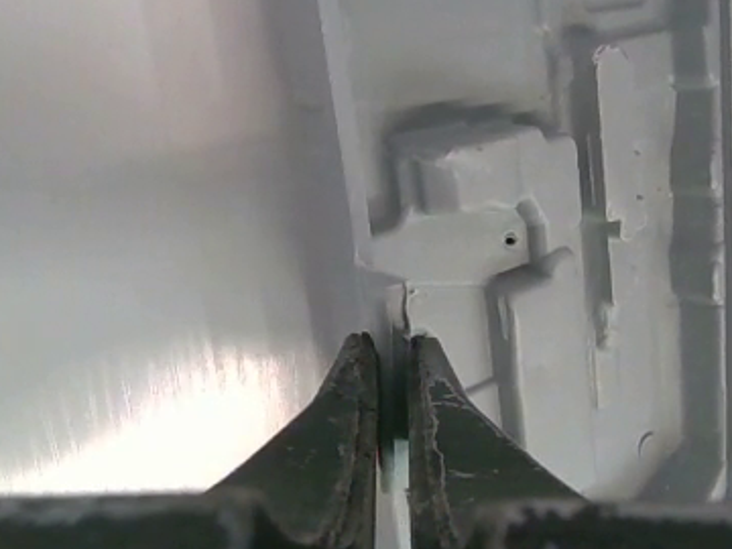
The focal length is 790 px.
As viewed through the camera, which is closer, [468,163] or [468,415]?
[468,415]

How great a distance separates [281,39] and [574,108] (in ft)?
0.253

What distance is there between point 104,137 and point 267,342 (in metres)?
0.055

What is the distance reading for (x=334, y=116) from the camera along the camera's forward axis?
15.9 cm

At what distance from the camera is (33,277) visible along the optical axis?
5.94 inches

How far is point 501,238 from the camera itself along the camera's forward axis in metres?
0.184

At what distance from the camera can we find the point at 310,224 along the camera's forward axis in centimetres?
17.5

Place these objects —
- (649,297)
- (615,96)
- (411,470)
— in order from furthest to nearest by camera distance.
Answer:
(649,297) → (615,96) → (411,470)

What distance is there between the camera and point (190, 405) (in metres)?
0.171

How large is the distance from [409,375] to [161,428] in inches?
2.77

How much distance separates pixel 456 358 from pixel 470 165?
4.7 cm

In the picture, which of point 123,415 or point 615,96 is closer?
point 123,415

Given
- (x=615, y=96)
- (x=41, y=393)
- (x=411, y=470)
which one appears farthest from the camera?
(x=615, y=96)

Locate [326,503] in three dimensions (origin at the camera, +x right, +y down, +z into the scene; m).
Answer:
(-0.004, 0.022, 0.076)

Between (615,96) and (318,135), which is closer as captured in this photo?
(318,135)

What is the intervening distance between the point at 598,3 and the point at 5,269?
148 mm

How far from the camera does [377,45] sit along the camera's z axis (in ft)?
0.548

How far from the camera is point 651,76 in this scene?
20.3 centimetres

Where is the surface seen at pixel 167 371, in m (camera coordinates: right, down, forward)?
(-0.041, 0.020, 0.167)

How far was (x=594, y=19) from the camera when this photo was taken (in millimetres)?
194

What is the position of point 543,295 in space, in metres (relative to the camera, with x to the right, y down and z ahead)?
(0.043, 0.005, 0.189)

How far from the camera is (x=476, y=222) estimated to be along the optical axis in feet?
0.591

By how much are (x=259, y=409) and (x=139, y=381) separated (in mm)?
28
